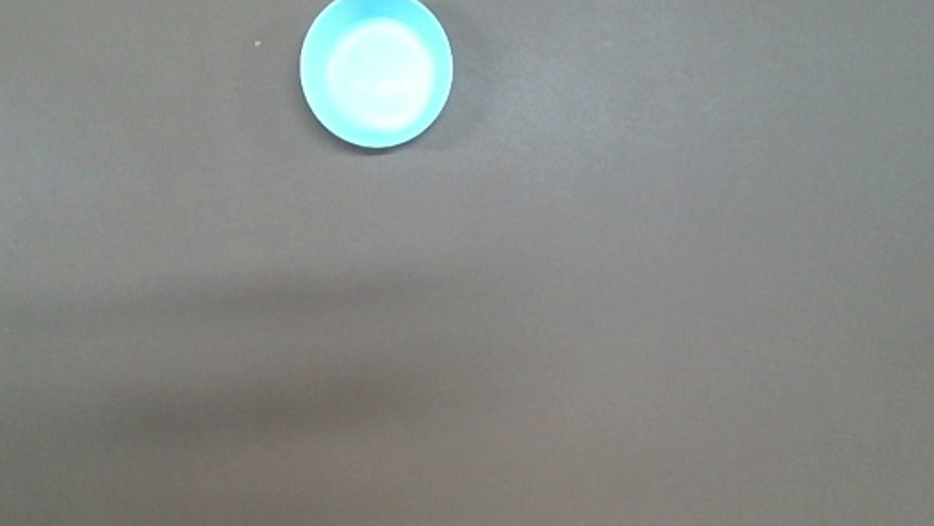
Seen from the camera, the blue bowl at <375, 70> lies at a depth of 57.6 centimetres.
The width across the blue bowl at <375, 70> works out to 12.2 centimetres.
